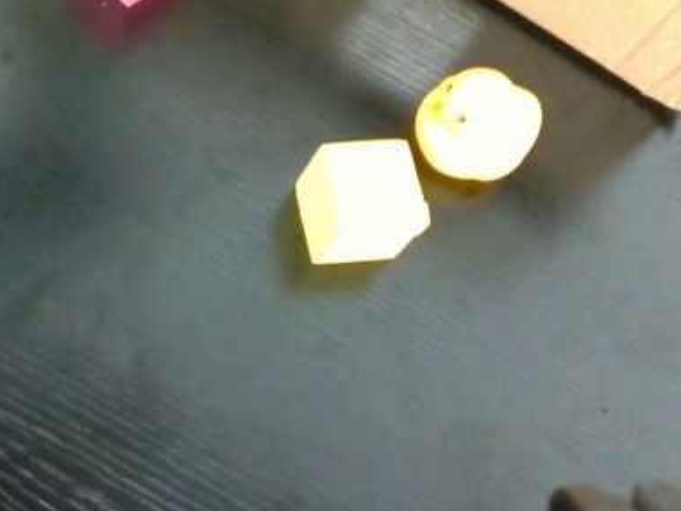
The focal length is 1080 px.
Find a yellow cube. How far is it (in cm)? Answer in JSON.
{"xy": [363, 208], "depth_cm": 40.5}
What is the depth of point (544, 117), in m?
0.490
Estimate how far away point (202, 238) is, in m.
0.426
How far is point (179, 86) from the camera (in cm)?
45.0
